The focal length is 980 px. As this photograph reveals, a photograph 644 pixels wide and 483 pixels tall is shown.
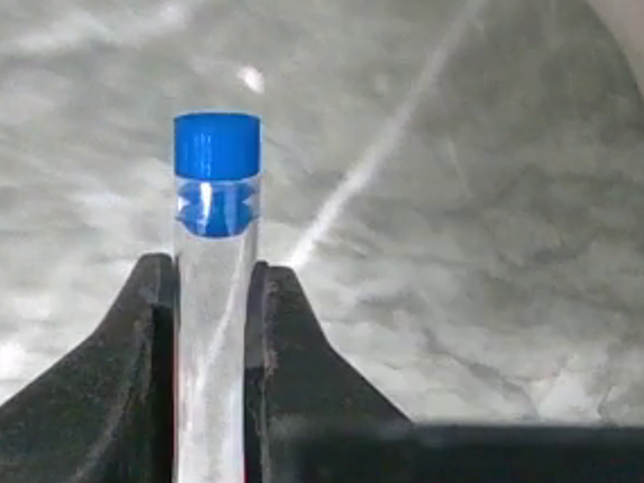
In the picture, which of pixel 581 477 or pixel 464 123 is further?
pixel 464 123

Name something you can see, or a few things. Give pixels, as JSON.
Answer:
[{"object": "clear blue-capped tube", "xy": [218, 154]}]

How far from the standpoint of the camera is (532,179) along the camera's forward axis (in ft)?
0.76

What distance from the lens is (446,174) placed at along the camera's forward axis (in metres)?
0.23

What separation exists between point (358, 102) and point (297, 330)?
126 mm

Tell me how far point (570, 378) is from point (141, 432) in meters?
0.16

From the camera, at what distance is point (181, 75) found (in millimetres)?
231

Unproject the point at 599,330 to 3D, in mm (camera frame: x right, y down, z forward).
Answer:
(64, 20, 235)

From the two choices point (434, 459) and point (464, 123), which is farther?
point (464, 123)

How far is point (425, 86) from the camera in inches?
9.10

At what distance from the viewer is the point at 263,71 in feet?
0.76

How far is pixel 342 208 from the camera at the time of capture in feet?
0.77

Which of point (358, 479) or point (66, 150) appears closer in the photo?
point (358, 479)

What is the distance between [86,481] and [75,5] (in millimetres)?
183

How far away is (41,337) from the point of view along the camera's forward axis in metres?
0.24

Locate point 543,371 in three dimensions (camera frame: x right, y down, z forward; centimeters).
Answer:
(5.1, 3.0, 23.6)

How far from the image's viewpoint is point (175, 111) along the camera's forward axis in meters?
0.23

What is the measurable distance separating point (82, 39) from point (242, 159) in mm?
106
